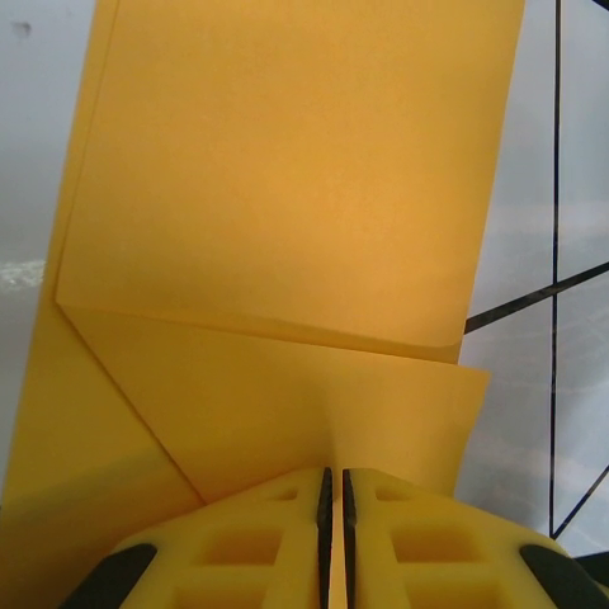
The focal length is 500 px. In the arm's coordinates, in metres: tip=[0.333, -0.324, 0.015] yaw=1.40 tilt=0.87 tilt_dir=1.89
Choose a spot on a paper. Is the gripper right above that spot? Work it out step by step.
Paper: at (294, 190)
Going straight down, the gripper lands at: (313, 479)
Gap right in the image ~ -0.005 m
Gap up in the image ~ 0.055 m
Image right, in the arm's axes = (cos(yaw), sin(yaw)) = (cos(1.40), sin(1.40)) = (0.170, 0.985)
Image up, in the arm's axes = (-sin(yaw), cos(yaw)) = (-0.985, 0.170)
Move = gap right * image right + gap up * image up = -0.005 * (0.170, 0.985) + 0.055 * (-0.985, 0.170) = (-0.055, 0.004) m
Goal = tip + move = (0.333, -0.324) + (-0.055, 0.004) = (0.278, -0.320) m
Distance to move = sqrt((-0.055)**2 + 0.004**2) = 0.055 m
Lined up (within 0.02 m)? 0.055 >= 0.02, so no
